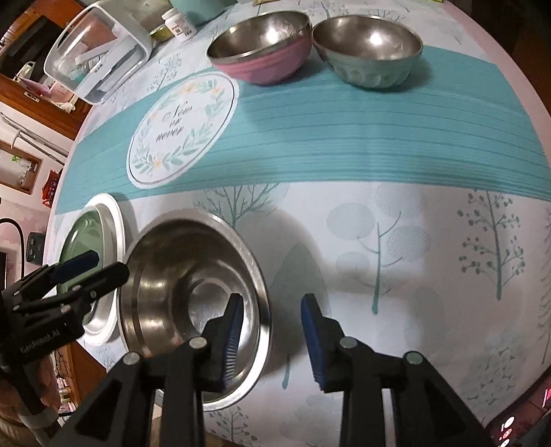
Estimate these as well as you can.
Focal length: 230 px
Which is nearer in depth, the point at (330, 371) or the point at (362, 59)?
the point at (330, 371)
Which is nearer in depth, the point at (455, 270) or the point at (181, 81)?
the point at (455, 270)
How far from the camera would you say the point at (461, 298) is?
roughly 12.2 cm
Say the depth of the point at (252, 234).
roughly 19.1 cm
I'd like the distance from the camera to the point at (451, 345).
roughly 11.5 cm
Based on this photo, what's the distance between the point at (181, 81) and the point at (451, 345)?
roughly 48.9 cm
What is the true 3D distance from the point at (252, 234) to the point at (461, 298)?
roughly 18.2 cm
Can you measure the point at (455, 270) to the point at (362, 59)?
roughly 18.2 cm
